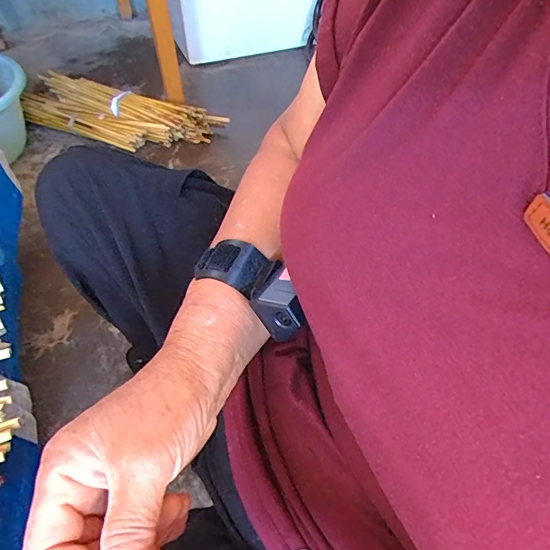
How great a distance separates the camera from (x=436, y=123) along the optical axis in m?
0.171

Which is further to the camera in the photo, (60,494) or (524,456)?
(60,494)

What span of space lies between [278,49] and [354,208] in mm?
1670

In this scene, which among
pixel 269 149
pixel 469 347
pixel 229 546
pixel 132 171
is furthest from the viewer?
pixel 132 171

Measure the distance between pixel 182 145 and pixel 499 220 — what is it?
3.972 ft

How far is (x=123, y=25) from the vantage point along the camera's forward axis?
179.9 centimetres

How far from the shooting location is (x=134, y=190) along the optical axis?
470mm

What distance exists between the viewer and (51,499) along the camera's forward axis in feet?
0.619

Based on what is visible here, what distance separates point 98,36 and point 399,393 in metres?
1.972

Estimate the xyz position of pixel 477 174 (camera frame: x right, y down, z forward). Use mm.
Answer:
(77, -38, 161)

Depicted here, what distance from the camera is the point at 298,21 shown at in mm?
1608

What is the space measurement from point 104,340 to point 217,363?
0.684 meters

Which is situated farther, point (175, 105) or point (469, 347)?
point (175, 105)

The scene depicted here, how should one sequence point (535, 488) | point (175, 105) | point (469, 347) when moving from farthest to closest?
point (175, 105)
point (469, 347)
point (535, 488)

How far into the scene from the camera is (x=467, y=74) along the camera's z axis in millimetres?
161

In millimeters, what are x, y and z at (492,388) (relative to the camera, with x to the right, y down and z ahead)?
(80, 42, 155)

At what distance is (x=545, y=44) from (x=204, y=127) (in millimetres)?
1235

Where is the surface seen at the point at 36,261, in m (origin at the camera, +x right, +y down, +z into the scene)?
(-0.543, -0.031, 0.968)

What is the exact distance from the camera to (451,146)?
16.7 cm

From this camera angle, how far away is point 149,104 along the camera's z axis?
1253 millimetres

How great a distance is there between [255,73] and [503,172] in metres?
1.525

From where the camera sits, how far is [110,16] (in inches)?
70.99

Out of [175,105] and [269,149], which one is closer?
[269,149]
